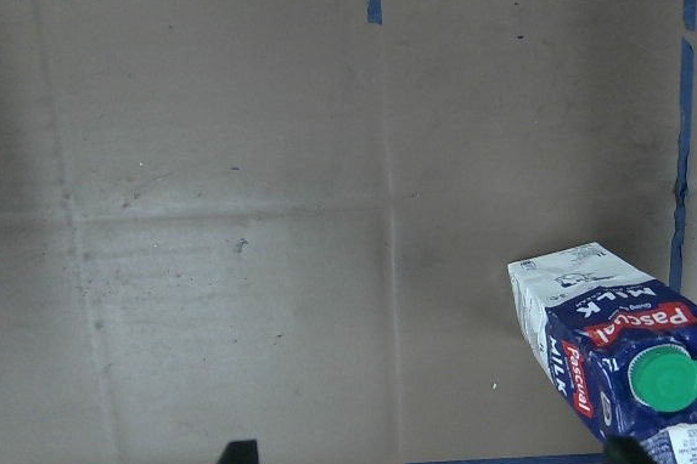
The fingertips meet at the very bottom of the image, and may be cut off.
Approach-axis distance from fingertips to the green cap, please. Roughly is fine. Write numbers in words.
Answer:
twelve centimetres
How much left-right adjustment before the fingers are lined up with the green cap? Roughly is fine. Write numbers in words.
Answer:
thirteen centimetres to the right
